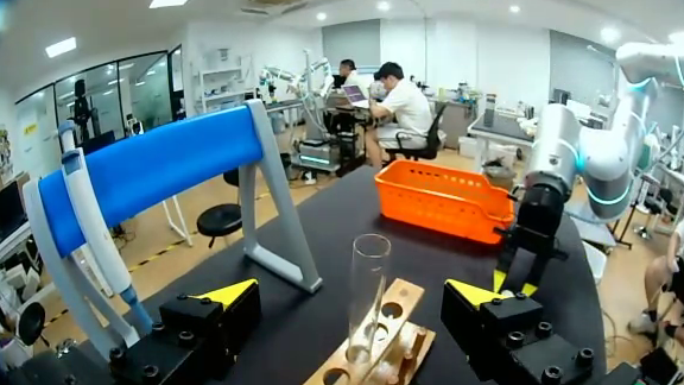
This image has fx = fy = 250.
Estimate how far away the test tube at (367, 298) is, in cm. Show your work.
True span: about 1.8 cm
Endpoints: (350, 297), (380, 300)
Span in the image = sqrt((380 - 350)^2 + (300 - 297)^2) = 30 px
Distance = focal length * true span / span in the image = 250 * 1.8 / 30 = 15.0 cm
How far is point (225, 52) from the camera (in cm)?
374.2
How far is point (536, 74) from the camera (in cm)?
350.5
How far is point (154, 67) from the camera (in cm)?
375.7
